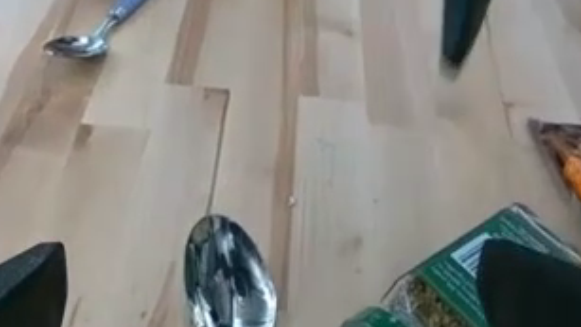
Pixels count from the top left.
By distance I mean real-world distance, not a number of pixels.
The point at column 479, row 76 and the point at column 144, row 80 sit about 22 cm from each other.
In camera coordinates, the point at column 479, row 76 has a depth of 43 cm.
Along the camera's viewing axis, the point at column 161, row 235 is 32 cm out.
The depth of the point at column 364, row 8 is 47 cm.
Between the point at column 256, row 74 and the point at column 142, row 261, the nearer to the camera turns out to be the point at column 142, row 261.
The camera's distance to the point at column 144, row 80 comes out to 40 cm.
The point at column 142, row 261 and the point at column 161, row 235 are 2 cm apart.
